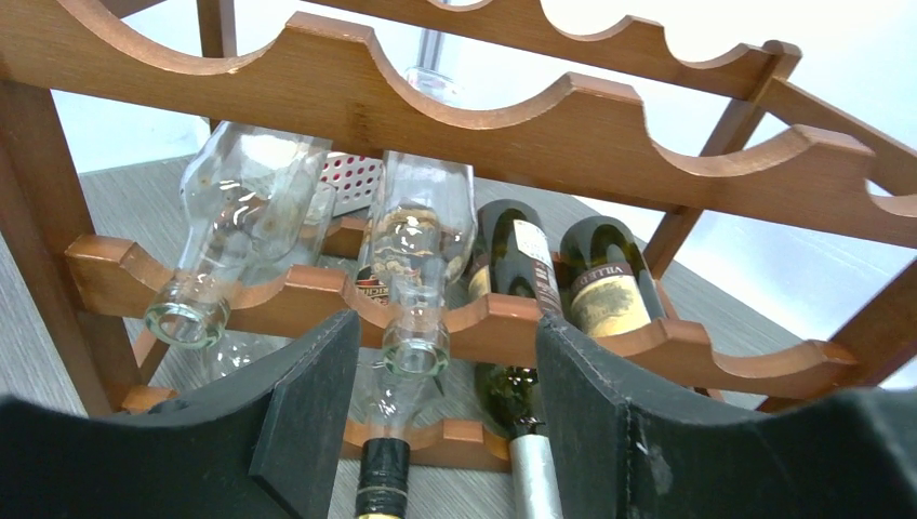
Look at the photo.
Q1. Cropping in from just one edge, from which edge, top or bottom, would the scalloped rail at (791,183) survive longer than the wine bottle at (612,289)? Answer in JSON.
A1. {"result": "bottom"}

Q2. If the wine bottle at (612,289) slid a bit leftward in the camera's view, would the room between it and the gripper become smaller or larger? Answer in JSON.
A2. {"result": "smaller"}

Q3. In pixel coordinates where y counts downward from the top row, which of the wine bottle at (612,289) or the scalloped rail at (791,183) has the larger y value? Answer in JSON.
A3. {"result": "the wine bottle"}

